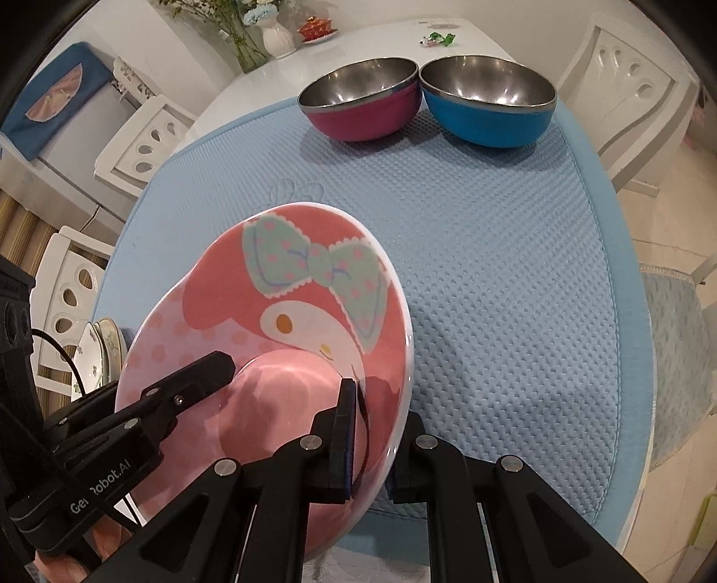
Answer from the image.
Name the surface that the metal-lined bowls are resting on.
They are resting on a table covered with a light blue textured mat.
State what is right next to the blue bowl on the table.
A dark pink bowl with a metal interior is right next to the blue bowl.
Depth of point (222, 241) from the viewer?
11.8 centimetres
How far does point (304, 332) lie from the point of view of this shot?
14.9 centimetres
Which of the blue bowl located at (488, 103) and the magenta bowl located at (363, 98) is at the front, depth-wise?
the blue bowl
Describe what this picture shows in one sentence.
A black gripper holds a pink bowl with a cartoon character on it over a dining table, where two metal-lined bowls, one pink and one blue, sit side by side.
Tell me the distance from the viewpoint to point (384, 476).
6.8 centimetres
